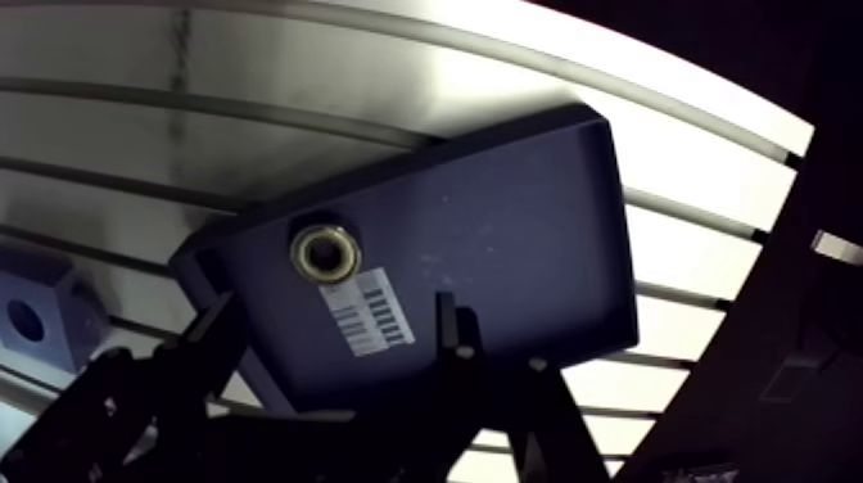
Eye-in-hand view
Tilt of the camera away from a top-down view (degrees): 29°
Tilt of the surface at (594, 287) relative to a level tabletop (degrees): 3°
